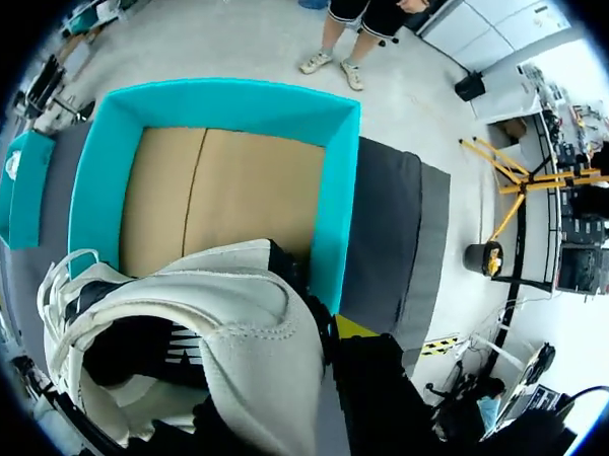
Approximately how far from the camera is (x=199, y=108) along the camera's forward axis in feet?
0.81

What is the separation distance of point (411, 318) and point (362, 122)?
47.69 inches

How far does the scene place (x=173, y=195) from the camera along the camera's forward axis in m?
0.30

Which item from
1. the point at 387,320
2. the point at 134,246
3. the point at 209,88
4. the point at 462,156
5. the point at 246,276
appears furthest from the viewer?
the point at 462,156

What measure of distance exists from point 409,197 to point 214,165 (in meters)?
0.36

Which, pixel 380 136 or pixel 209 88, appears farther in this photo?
pixel 380 136

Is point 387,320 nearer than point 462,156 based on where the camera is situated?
Yes

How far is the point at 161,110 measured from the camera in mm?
239

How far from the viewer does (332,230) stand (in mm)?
250

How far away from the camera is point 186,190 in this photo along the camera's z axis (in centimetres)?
30.8

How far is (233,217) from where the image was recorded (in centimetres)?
32.2

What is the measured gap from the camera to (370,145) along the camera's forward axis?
0.37 meters

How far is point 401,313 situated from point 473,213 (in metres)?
1.56

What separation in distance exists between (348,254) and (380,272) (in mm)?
72

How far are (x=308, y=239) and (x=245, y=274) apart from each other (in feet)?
0.82

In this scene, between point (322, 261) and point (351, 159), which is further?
point (322, 261)

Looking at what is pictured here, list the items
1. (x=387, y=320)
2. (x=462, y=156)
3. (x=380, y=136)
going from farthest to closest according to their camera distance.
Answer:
(x=462, y=156) > (x=380, y=136) > (x=387, y=320)

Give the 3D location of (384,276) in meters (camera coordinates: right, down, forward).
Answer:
(0.148, 0.089, 0.370)

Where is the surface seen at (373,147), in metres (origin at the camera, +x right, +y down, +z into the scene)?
(0.128, -0.154, 0.369)

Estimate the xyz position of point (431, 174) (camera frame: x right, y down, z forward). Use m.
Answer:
(0.275, -0.120, 0.395)

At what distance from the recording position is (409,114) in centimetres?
127.4

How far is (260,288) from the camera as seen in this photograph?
0.09 m

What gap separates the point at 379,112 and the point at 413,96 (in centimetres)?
44.6
